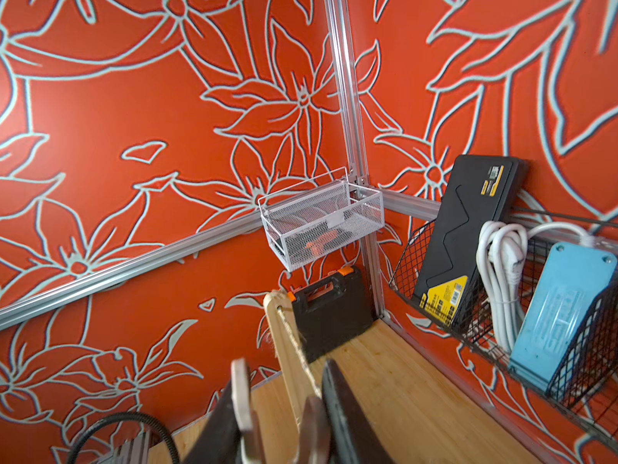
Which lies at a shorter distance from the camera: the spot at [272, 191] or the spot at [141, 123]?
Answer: The spot at [141, 123]
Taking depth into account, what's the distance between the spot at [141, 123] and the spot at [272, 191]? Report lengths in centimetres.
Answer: About 30.6cm
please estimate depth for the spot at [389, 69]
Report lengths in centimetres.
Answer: About 53.0cm
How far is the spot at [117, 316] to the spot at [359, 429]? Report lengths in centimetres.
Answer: About 68.0cm
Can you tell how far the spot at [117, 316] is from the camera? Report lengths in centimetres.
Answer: About 56.0cm
